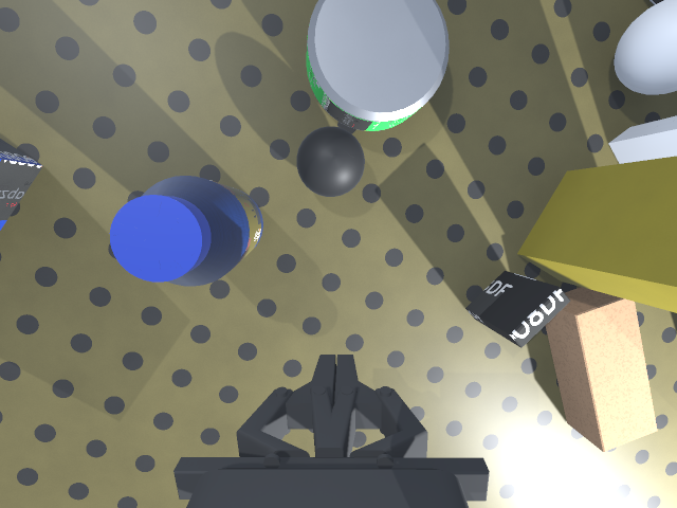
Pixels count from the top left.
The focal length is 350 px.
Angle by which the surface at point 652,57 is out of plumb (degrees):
23°
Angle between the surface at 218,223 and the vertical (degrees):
26°
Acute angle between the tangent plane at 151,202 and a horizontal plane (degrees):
0°
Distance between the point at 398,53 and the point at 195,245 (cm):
16.3 centimetres
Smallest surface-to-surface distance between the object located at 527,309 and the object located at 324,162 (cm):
12.6 centimetres
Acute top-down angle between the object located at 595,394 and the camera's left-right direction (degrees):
73°
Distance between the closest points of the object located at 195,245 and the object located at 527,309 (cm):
16.0 centimetres
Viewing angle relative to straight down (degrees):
10°
